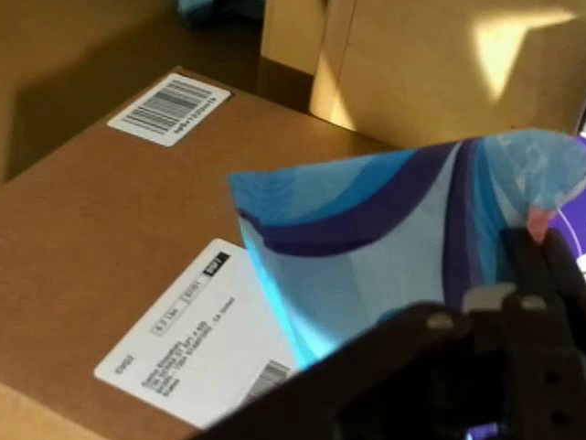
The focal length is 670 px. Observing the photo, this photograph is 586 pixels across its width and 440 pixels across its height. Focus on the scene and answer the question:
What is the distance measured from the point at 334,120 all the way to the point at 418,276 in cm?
34.0

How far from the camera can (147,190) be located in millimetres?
433

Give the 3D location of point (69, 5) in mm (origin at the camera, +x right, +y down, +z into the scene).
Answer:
(-264, -261, 859)

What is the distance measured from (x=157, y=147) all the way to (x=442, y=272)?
0.330m

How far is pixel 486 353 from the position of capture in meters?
0.118

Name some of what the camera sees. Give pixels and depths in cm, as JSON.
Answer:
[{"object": "light-blue packet", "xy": [383, 234], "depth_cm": 17.5}]

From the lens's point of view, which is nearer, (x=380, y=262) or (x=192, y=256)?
(x=380, y=262)

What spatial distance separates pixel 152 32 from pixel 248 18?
11.4 centimetres

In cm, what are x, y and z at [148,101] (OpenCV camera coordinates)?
(-10.0, -8.4, 49.8)

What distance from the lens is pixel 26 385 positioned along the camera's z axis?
0.336 m

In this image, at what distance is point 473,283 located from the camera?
0.528 feet

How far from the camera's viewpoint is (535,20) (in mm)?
362

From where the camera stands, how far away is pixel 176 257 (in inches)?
15.51

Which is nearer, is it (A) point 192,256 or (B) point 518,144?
(B) point 518,144

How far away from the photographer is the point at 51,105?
30.53 inches

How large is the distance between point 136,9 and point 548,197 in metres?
0.771

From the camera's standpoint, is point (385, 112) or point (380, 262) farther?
point (385, 112)

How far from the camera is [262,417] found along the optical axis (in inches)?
3.87
